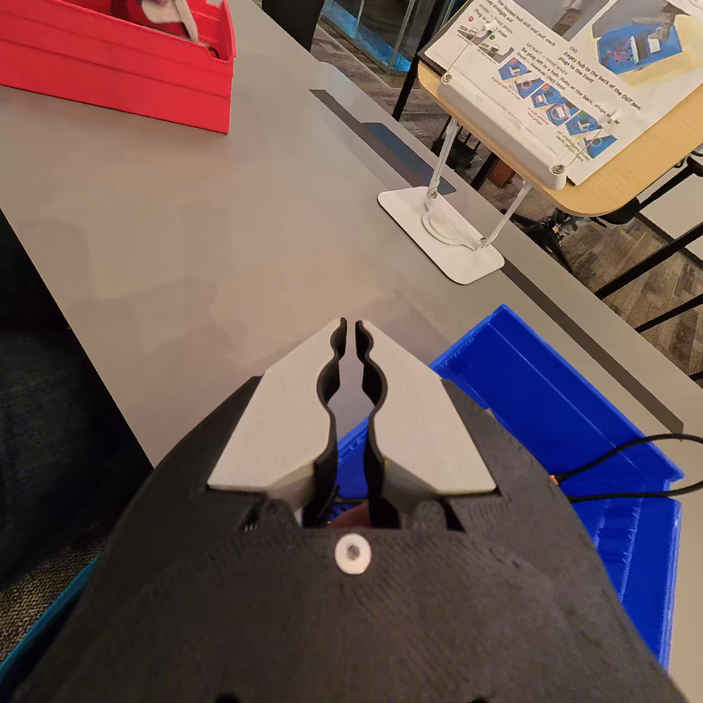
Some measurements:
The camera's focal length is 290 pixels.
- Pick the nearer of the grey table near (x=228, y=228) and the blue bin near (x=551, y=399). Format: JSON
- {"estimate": "blue bin"}
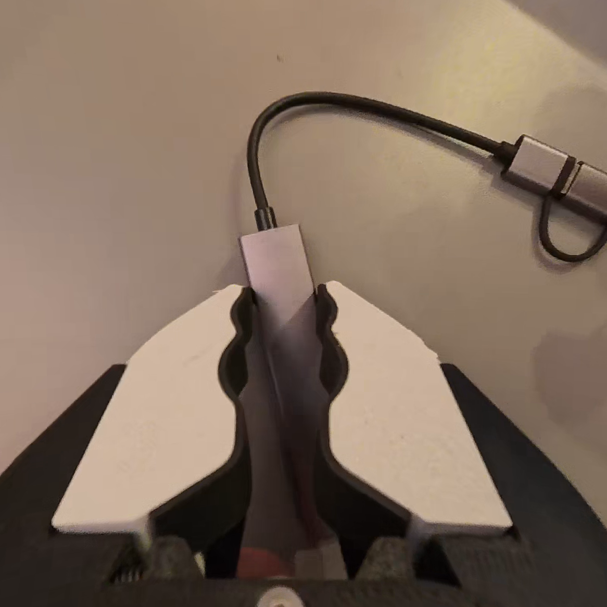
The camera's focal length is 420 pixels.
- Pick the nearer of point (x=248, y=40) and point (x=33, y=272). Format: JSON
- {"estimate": "point (x=33, y=272)"}
